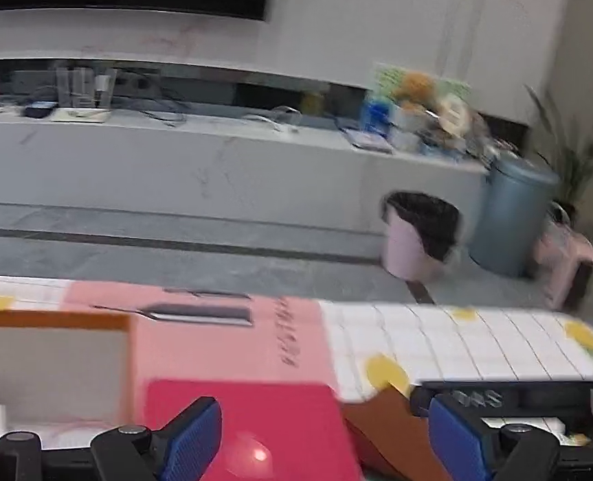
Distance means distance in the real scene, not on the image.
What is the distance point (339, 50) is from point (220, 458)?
1749 millimetres

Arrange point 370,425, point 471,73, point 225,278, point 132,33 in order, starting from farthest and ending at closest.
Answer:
point 471,73, point 132,33, point 225,278, point 370,425

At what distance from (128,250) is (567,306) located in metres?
1.385

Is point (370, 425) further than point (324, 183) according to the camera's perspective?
No

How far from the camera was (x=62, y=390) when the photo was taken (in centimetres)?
35.2

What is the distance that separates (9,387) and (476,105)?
196.1 centimetres

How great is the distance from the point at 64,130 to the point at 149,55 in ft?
1.361

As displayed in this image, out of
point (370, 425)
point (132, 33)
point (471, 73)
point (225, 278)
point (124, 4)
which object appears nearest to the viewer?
point (370, 425)

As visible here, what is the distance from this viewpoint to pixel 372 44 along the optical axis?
1.780 m

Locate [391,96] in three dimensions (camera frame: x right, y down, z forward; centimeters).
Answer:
(34.6, -53.9, 183.6)

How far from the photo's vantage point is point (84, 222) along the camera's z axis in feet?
5.174

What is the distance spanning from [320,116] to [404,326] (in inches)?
56.63

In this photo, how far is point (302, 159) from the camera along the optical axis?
168.5 centimetres

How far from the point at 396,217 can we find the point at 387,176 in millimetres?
289

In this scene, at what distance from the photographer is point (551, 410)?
18.6 centimetres

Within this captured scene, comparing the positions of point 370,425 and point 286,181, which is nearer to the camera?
point 370,425

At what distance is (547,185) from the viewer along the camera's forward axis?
1.579m

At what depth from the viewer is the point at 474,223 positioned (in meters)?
1.845

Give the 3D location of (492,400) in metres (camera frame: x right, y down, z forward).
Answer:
(0.086, 0.070, 0.207)

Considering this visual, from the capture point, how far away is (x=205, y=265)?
1458mm

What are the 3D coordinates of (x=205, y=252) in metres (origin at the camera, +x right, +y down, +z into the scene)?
(-0.271, 0.035, 1.524)

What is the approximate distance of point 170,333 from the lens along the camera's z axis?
19.44 inches

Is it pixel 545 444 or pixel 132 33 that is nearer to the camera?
pixel 545 444
